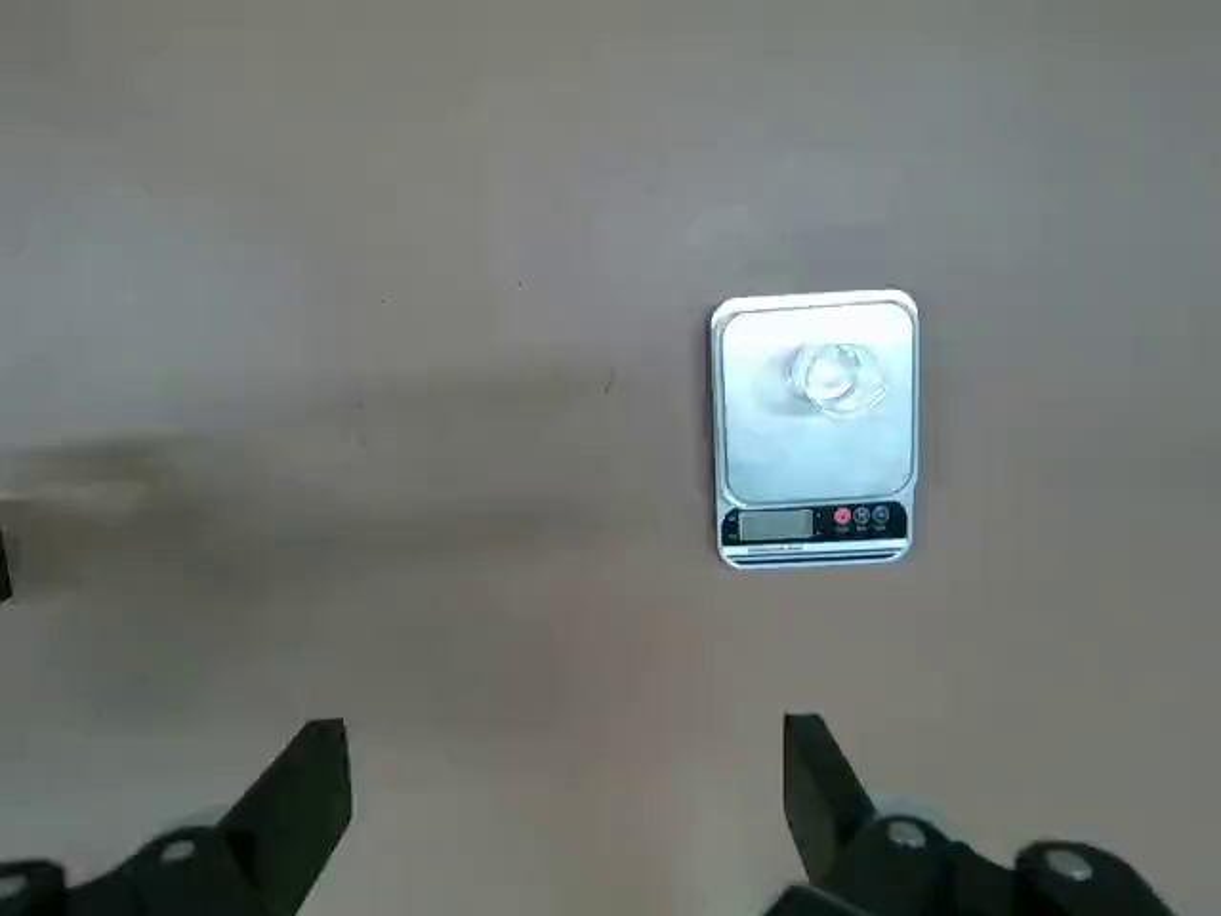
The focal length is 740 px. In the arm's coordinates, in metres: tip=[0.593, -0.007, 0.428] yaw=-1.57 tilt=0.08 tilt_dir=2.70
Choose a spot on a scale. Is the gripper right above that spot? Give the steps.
Scale: at (815, 373)
Where the gripper would land: (623, 428)
Offset right in the image ~ 0.135 m
Offset up in the image ~ 0.044 m
Image right, in the arm's axes = (cos(yaw), sin(yaw)) = (cos(-1.57), sin(-1.57)) = (0.001, -1.000)
Image up, in the arm's axes = (-sin(yaw), cos(yaw)) = (1.000, 0.001)
Move = offset right * image right + offset up * image up = 0.135 * (0.001, -1.000) + 0.044 * (1.000, 0.001) = (0.044, -0.135) m
New position = tip + move = (0.593, -0.007) + (0.044, -0.135) = (0.637, -0.142) m
Length of the move = sqrt(0.044**2 + (-0.135)**2) = 0.142 m
Lined up (within 0.02 m)? 0.142 >= 0.02, so no
